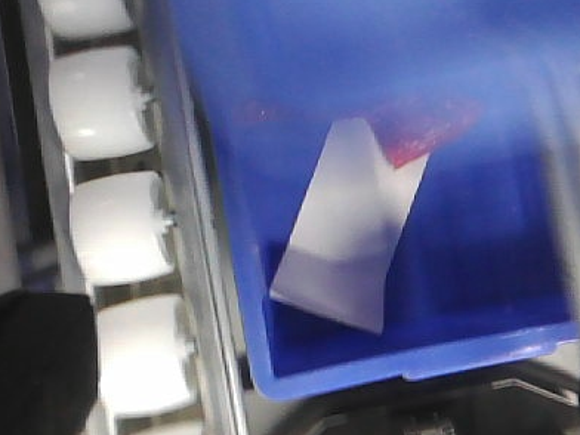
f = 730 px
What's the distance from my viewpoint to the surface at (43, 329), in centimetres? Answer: 10.8
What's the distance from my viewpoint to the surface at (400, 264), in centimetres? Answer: 75.8
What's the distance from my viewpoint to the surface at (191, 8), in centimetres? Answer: 21.8
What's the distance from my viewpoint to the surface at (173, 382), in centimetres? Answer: 22.4
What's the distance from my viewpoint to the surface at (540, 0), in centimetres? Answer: 23.1
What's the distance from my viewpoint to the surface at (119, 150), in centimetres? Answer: 23.3
